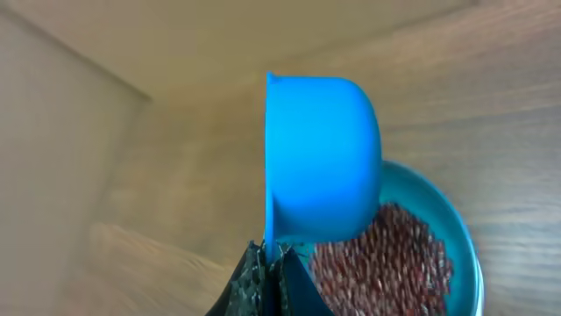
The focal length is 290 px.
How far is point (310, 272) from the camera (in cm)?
28.6
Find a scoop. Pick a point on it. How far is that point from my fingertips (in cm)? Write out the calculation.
Where the fingertips would meet: pixel (277, 261), depth ≈ 9.5 cm
Scoop: pixel (322, 132), depth ≈ 10.8 cm
Forward = object depth - fingertip depth = 10.8 - 9.5 = 1.3 cm
Right of the fingertips ≈ 1.7 cm
Down from the fingertips ≈ -4.4 cm
Distance = √(forward² + right² + down²) = √(1.3² + 1.7² + (-4.4)²) = 4.9 cm
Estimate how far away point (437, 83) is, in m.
0.34
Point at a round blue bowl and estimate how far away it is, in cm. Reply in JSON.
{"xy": [408, 190], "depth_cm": 24.9}
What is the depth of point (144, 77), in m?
0.73
